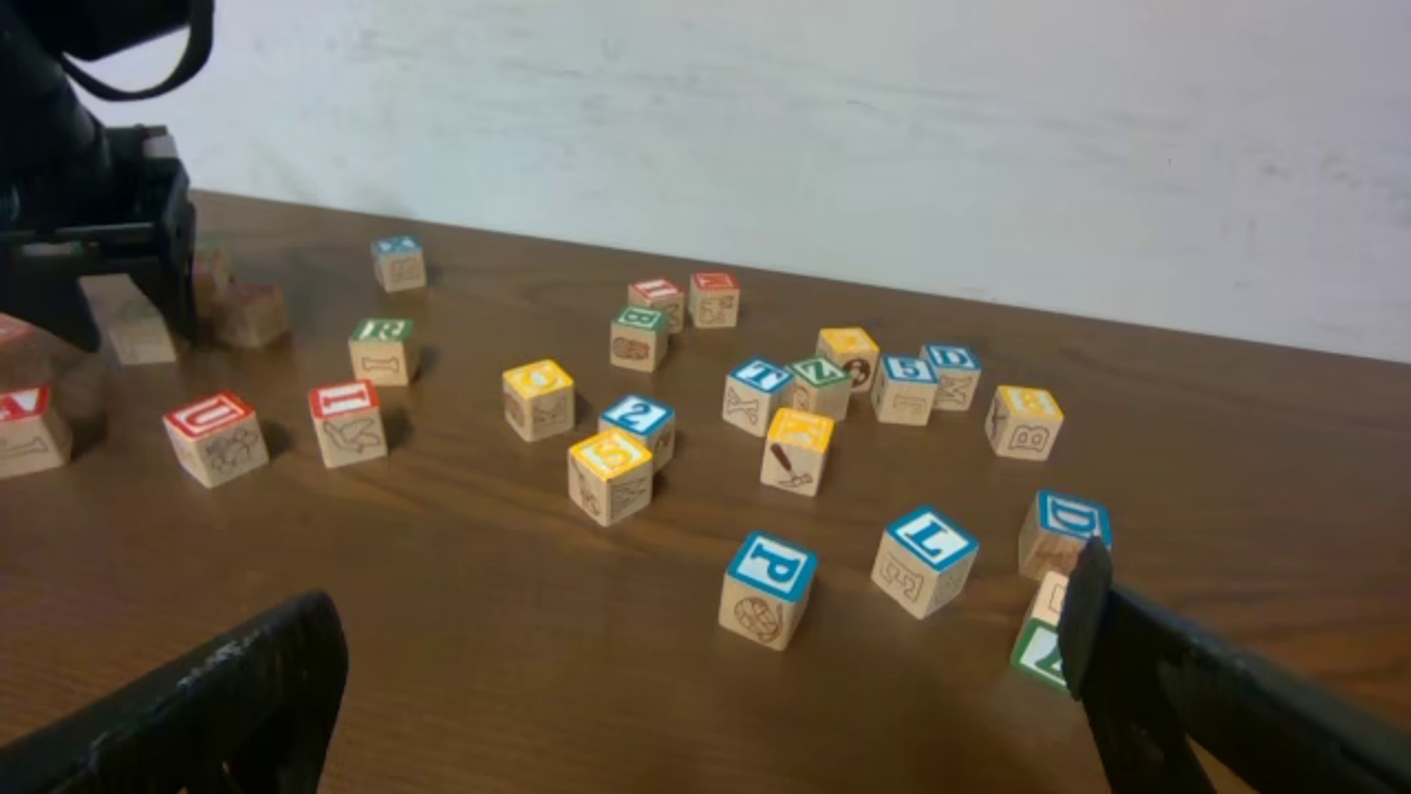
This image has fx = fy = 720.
Q1. Before I do anything, I need to know how wide the cube near (766,587) is. Use a full sentence.
A1. The cube near (766,587) has a width of 0.033 m.

